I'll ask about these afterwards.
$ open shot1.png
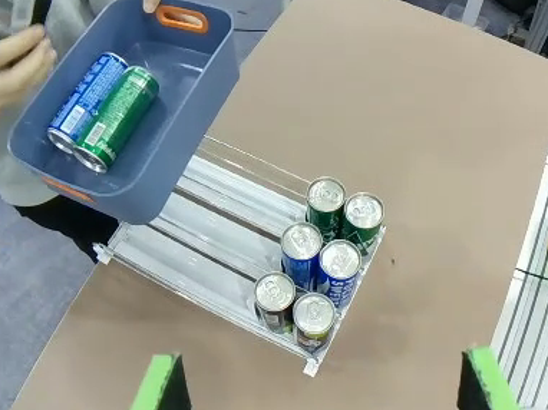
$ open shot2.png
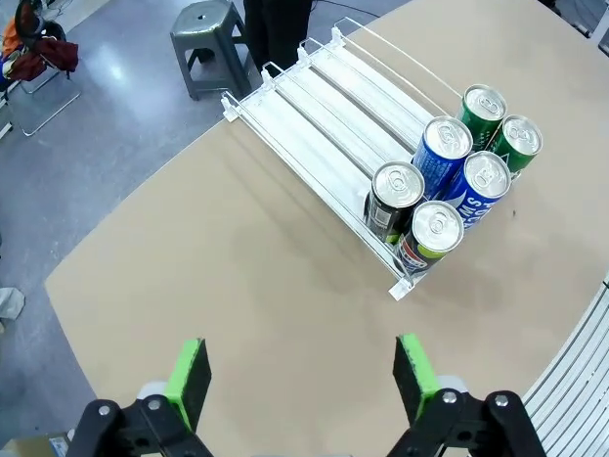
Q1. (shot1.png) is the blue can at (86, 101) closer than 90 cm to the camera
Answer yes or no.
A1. yes

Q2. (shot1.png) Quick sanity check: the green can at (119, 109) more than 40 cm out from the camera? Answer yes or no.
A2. yes

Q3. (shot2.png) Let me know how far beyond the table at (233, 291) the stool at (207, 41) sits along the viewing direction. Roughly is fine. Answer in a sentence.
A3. It's 88 cm farther away.

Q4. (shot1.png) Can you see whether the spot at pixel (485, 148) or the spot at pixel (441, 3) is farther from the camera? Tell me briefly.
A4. Farther: the spot at pixel (441, 3)

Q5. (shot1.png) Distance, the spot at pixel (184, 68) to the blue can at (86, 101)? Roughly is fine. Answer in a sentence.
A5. They're about 15 cm apart.

